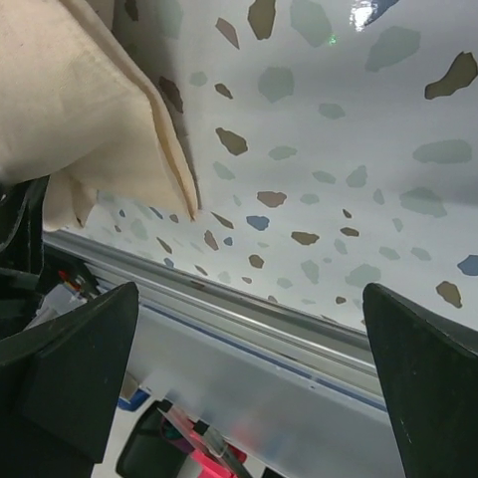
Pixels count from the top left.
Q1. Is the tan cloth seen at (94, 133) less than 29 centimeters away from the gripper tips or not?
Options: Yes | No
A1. Yes

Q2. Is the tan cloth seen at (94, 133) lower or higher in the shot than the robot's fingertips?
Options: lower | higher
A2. higher

